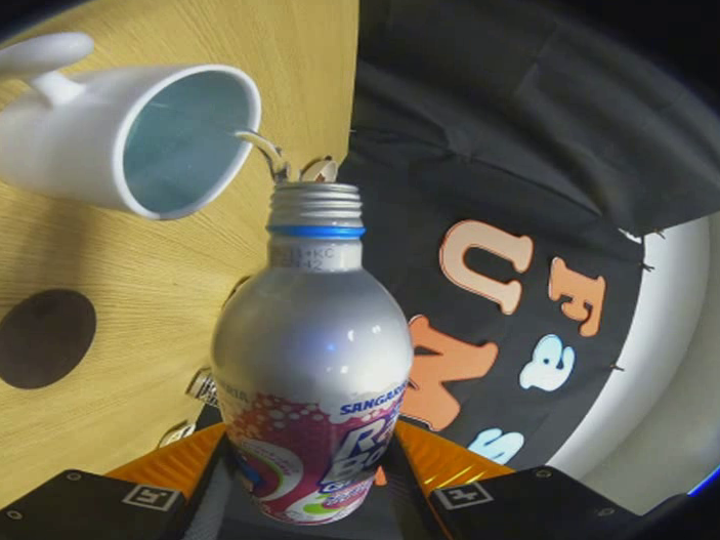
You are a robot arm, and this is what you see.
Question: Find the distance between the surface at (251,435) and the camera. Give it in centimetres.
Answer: 9.2

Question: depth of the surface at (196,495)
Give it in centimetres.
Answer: 6.7

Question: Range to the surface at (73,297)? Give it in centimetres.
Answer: 17.0

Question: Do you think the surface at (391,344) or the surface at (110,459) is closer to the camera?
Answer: surface at (391,344)

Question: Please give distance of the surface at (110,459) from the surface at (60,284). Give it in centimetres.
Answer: 30.8

